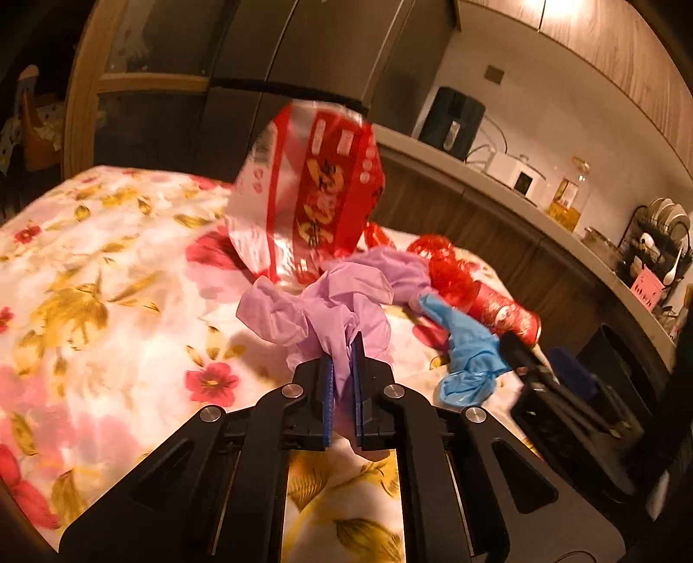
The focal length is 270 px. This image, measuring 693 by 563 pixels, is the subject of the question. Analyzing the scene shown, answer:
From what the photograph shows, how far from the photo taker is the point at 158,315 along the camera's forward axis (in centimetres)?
13.2

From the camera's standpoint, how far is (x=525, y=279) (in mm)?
696

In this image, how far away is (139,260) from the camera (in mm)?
160

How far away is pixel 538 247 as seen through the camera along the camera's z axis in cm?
64.3

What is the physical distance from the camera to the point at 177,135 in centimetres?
86.7

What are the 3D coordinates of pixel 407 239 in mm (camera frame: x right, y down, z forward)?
(109, -62, 435)

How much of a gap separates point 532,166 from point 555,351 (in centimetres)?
122.6

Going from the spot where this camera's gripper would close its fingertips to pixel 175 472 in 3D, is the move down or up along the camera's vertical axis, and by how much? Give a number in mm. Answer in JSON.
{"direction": "down", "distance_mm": 17}

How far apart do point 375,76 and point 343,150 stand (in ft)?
1.973

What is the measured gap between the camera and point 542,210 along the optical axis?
3.137 feet

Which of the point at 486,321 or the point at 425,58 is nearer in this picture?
the point at 486,321

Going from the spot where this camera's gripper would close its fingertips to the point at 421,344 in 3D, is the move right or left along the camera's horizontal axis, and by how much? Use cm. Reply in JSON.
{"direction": "right", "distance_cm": 6.3}

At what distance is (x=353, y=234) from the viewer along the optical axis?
229mm

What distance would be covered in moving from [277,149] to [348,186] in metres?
0.062

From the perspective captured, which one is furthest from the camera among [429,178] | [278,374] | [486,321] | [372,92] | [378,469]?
[429,178]

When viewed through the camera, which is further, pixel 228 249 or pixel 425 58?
pixel 425 58

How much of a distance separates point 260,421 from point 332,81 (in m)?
0.788

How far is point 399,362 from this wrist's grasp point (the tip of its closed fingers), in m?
0.067

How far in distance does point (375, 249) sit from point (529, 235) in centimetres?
68.3

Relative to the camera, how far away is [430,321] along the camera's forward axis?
9.07 inches

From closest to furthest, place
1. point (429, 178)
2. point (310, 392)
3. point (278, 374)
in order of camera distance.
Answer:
point (310, 392), point (278, 374), point (429, 178)

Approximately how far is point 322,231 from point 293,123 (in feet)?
0.308

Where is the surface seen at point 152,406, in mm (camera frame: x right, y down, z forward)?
(-93, 64, 92)

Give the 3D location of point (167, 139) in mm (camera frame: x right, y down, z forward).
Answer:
(-756, -584, 834)

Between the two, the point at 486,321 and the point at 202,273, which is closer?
the point at 202,273

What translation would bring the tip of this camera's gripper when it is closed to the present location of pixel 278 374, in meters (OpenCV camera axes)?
(-0.037, 0.021, 0.009)

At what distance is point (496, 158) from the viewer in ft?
2.715
